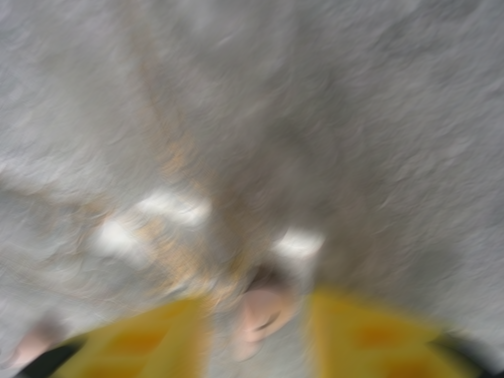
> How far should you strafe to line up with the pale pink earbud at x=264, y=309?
Right: 0.1in
